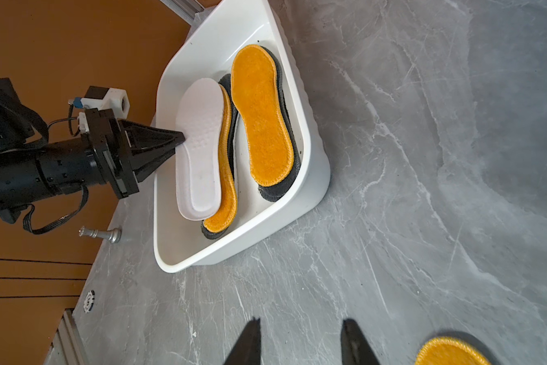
the orange insole at (255, 89) depth along approach from the gripper tips - 0.335 m
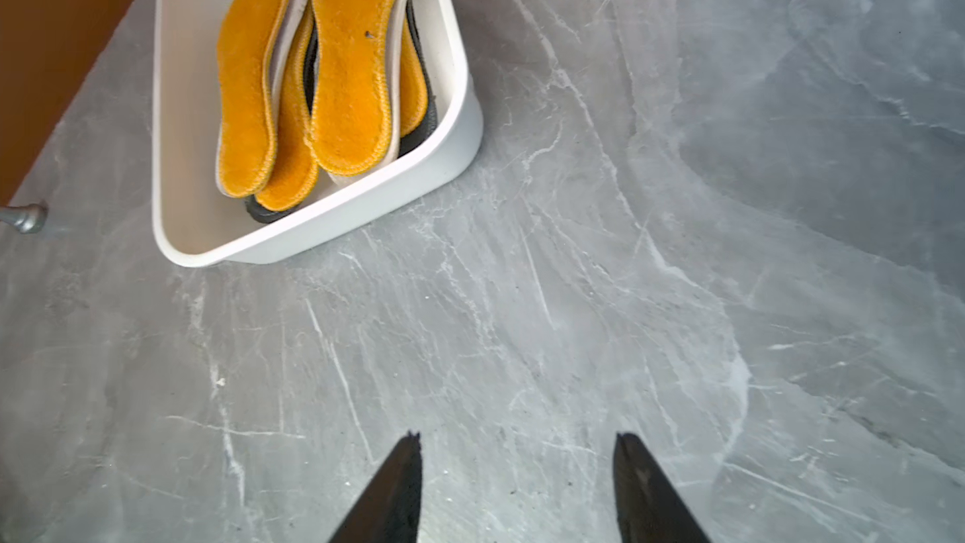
the orange-yellow insole at (251, 23) depth along approach from the gripper tips - 0.341 m
